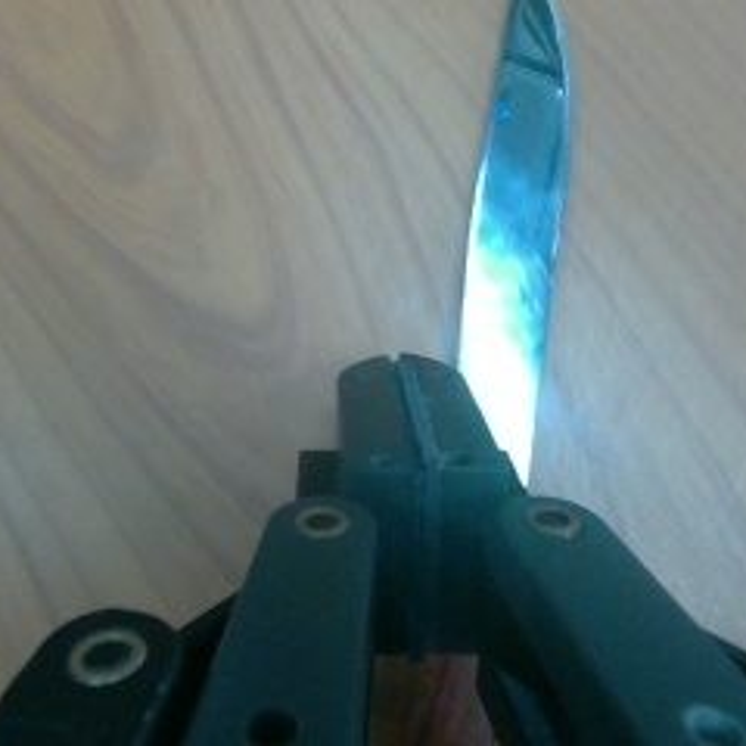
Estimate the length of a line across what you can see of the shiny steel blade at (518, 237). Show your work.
True size: about 1.5 cm
Endpoints: (471, 231), (557, 243)
Size in pixels = sqrt((557 - 471)^2 + (243 - 231)^2) = 87 px
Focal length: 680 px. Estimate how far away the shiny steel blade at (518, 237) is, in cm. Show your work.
Depth = focal length * true size / size in pixels = 680 * 1.5 / 87 = 11.7 cm
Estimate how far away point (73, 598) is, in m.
0.119
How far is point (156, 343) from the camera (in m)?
0.126
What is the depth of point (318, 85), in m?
0.132
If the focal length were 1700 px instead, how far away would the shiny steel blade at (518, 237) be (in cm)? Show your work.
Depth = focal length * true size / size in pixels = 1700 * 1.5 / 87 = 29.3 cm
